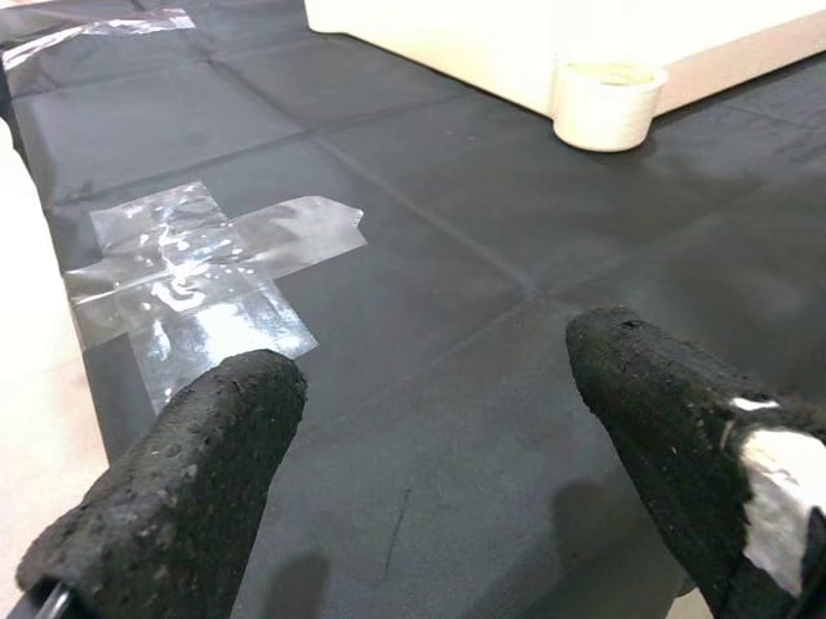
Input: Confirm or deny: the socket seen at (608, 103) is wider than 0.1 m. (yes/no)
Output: No
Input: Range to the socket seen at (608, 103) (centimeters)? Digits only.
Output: 28.4
